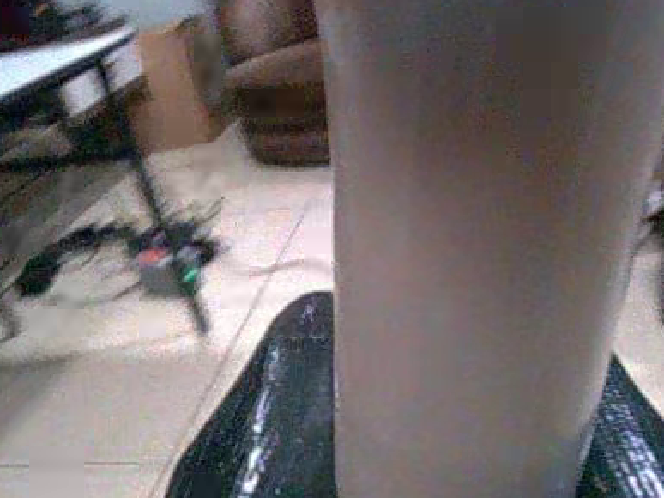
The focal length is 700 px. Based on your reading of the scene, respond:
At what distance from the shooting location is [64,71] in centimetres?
115.2

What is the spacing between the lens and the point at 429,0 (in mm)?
50

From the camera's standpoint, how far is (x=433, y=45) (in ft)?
0.171

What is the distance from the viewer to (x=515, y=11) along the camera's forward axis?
4.7cm

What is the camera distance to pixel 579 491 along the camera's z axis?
59 mm

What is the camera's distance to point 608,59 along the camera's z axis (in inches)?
1.88

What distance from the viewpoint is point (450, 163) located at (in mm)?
57
